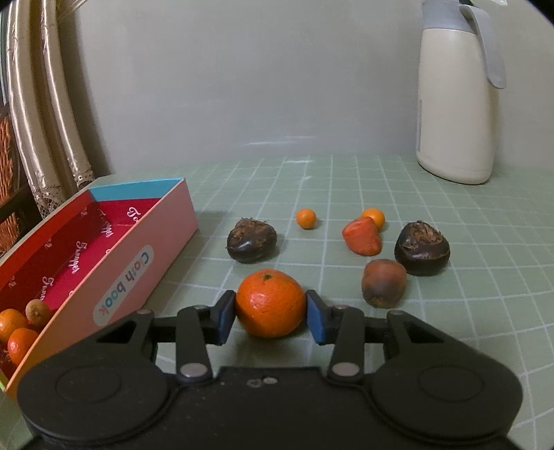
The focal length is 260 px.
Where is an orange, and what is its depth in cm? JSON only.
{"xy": [270, 302], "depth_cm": 11.9}
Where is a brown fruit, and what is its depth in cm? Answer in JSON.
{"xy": [385, 278], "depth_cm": 14.2}
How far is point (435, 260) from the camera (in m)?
0.15
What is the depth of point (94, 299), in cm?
12.9
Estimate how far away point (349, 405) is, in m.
0.04
